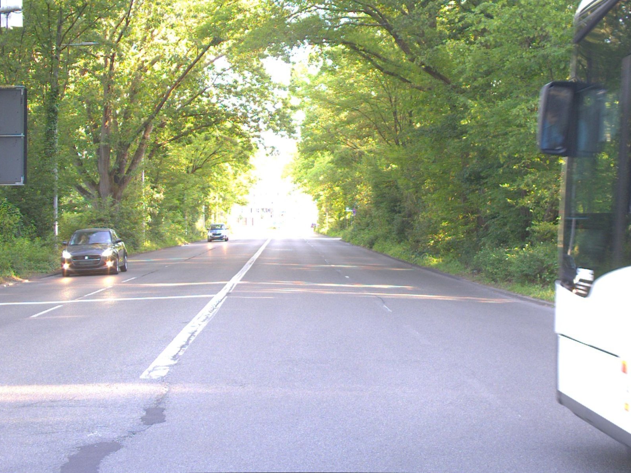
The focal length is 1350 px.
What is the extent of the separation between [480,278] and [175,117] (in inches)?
1778

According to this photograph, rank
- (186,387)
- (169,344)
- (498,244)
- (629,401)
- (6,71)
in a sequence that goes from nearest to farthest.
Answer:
(629,401), (186,387), (169,344), (498,244), (6,71)

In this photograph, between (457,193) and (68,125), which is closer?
(457,193)

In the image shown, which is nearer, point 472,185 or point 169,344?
point 169,344

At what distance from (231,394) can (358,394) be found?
44.2 inches

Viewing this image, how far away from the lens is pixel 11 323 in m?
21.0

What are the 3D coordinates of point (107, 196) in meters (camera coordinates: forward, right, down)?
(68.32, -10.57, -2.03)

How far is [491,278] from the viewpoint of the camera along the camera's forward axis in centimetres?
3509

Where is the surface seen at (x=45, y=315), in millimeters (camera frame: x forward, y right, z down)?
(22608, -4540, 1316)

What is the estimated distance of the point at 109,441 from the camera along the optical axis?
30.1 ft

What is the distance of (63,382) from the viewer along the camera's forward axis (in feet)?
42.1

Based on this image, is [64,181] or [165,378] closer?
[165,378]

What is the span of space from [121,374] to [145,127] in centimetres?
5418

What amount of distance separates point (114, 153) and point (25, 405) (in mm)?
56830

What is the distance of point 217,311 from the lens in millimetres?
21960

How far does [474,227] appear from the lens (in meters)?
42.8

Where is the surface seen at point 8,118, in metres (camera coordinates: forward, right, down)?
(41.70, -9.53, -3.62)

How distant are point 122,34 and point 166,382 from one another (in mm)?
51381

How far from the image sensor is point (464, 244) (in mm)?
41028

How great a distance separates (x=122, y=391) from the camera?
11757 mm

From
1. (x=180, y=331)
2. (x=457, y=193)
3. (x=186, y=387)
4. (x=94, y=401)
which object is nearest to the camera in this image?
(x=94, y=401)

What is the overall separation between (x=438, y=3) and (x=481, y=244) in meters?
7.39

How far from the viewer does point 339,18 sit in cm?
4885
